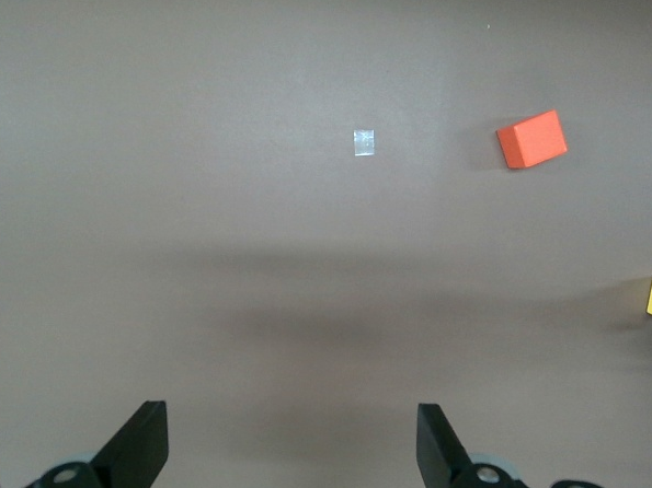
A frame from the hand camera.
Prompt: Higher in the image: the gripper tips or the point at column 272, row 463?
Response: the gripper tips

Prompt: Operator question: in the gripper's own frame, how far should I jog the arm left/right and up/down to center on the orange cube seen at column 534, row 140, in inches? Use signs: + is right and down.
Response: (9.7, -6.2)

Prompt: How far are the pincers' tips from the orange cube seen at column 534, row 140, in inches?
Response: 17.0

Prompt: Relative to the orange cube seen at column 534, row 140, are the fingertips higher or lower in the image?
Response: lower

